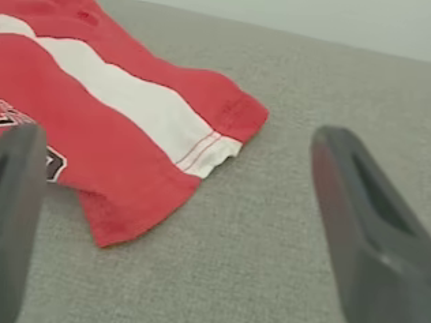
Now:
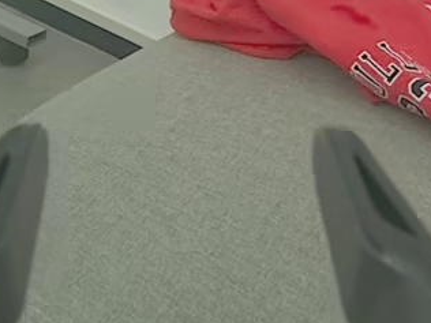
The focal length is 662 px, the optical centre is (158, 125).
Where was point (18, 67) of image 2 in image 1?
out of view
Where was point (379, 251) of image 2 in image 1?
on the gripper
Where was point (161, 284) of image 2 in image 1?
out of view
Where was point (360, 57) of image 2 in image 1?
out of view
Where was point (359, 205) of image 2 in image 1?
on the gripper
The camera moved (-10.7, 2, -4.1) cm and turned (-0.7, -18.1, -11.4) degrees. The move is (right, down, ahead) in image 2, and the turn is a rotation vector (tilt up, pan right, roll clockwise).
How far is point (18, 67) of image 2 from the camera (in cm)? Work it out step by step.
Same point in image 1: out of view, so can't triangulate
Depth by eye ≈ 104.9 cm
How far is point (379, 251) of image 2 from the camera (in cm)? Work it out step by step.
Same point in image 1: it moves with the camera, so can't triangulate
Depth by eye ≈ 7.8 cm
